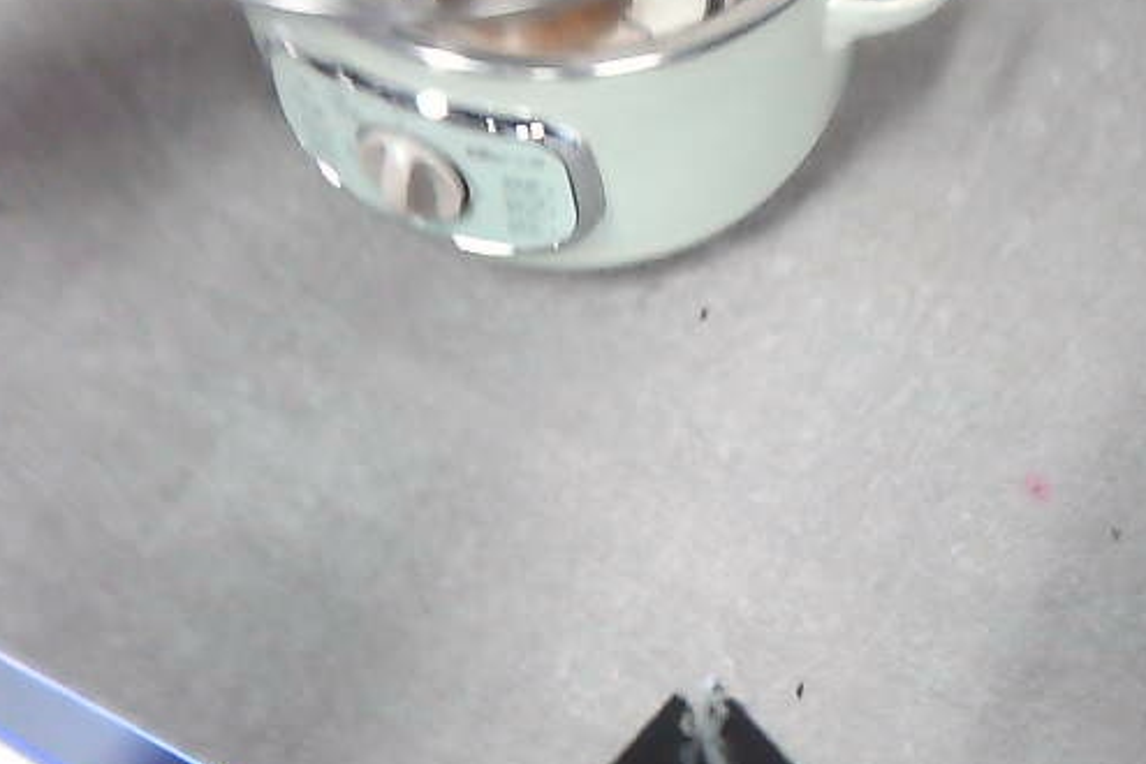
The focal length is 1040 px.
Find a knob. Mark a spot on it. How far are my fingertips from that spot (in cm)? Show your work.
Where the fingertips would meet: pixel (709, 719), depth ~ 13.4 cm
Knob: pixel (417, 179), depth ~ 36.0 cm
Ahead = object depth - fingertip depth = 36.0 - 13.4 = 22.6 cm
Right of the fingertips ~ -10.1 cm
Down from the fingertips ~ -14.2 cm
Straight-line distance = sqrt(ahead**2 + right**2 + down**2) = sqrt(22.6**2 + (-10.1)**2 + (-14.2)**2) = 28.5 cm
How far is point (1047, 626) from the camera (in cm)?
42.6
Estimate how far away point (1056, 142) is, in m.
0.491
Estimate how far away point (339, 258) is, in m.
0.453
